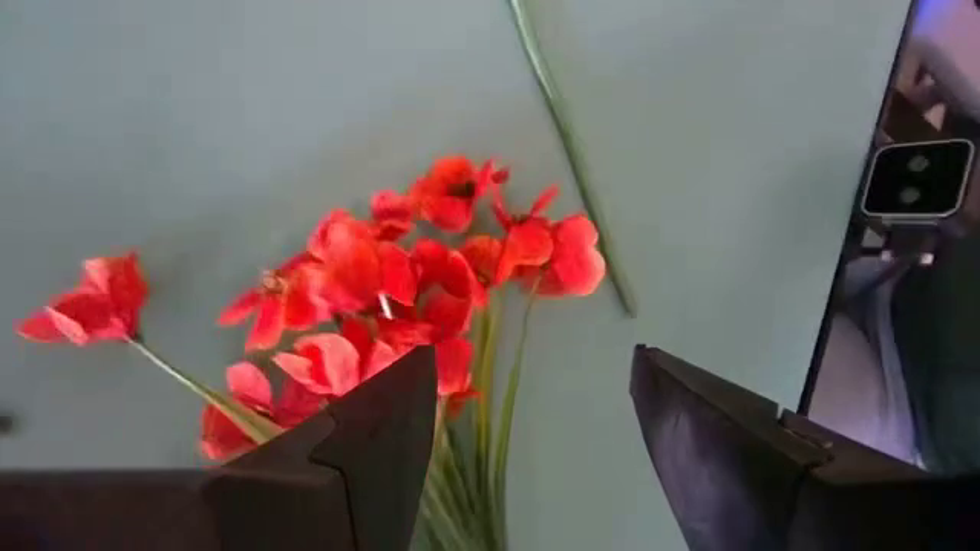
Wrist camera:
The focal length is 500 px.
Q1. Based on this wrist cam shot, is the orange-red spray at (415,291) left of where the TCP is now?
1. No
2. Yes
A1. 2

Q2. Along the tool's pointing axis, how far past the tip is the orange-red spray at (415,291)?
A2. 21mm

